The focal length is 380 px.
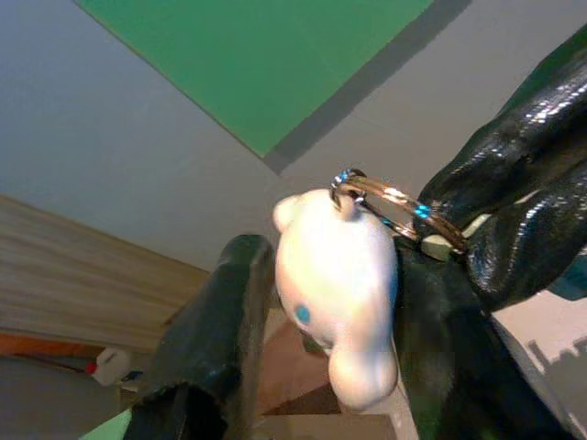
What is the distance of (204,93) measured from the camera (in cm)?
52.5

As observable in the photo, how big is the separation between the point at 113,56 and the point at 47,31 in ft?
0.231

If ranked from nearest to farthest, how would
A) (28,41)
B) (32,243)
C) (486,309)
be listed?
(486,309)
(28,41)
(32,243)

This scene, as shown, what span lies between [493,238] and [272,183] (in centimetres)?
63.6

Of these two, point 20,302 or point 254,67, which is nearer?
point 254,67

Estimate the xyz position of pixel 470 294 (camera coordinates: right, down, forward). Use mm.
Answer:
(33, 14, 72)

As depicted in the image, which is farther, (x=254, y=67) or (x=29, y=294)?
(x=29, y=294)

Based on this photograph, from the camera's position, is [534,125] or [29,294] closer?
[534,125]

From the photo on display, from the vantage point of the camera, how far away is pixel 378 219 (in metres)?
0.082

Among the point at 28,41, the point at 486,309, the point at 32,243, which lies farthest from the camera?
the point at 32,243

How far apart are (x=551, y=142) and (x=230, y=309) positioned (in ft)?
0.243

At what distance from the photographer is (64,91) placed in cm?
47.9

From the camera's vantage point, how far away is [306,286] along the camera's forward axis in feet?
0.255

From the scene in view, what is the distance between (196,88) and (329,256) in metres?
0.502

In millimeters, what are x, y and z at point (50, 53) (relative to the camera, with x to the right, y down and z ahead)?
(-297, -206, 446)

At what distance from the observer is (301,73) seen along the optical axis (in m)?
0.546

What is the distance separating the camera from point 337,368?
77mm

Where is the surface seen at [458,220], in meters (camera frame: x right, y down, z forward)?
(0.036, -0.001, 0.084)

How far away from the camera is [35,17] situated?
1.372 ft

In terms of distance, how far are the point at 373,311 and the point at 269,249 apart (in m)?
0.031

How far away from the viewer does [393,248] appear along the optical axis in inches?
3.19

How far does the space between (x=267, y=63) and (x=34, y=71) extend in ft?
0.956

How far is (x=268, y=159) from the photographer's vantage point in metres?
0.659
